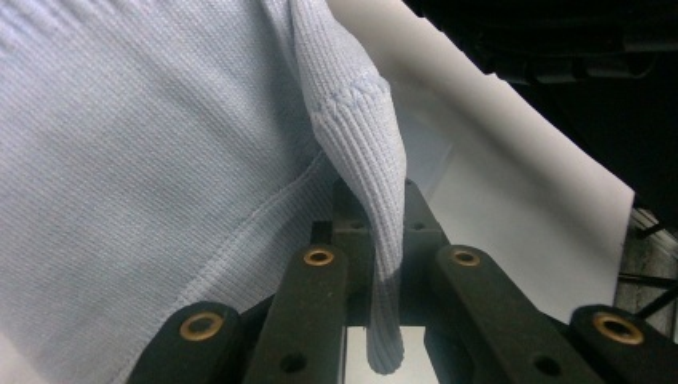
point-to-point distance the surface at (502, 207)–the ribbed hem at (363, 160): 13.0 cm
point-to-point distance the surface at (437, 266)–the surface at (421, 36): 19.6 cm
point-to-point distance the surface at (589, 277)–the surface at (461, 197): 8.3 cm
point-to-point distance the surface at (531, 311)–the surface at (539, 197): 16.4 cm
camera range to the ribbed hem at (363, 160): 8.9 cm
